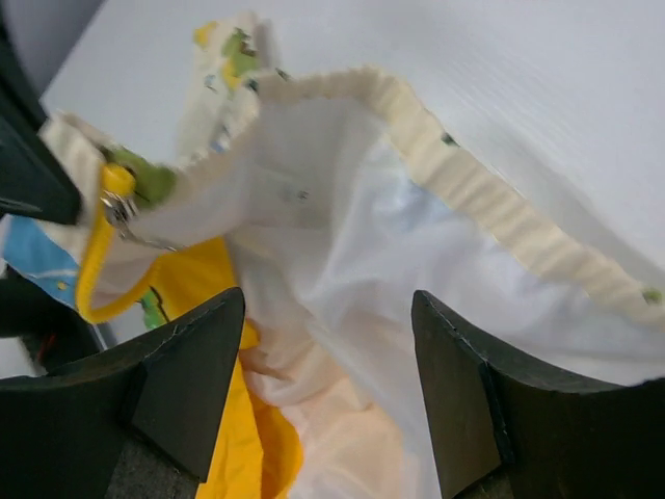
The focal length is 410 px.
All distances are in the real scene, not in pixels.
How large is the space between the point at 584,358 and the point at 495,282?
0.069 m

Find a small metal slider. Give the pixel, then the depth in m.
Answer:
(120, 206), 0.137 m

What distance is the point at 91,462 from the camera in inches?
2.47

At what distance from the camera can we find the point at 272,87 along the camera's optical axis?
0.621ft

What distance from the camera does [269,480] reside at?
281 mm

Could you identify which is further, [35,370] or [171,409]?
[35,370]

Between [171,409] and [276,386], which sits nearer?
[171,409]

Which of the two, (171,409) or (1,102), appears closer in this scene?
(171,409)

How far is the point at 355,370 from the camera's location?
0.262m

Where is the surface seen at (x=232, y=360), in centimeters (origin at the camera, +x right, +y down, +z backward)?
(-3.6, 3.7, -13.5)

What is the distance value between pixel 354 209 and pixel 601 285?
0.417 ft

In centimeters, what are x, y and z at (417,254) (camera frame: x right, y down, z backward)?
(4.0, 0.3, -21.4)

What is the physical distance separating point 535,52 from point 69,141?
0.272 meters

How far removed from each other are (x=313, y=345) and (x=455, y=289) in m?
0.124

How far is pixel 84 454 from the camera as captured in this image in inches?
2.38

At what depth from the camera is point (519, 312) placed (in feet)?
0.679

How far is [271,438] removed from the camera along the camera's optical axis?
0.293 m

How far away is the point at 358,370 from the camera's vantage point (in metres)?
0.261
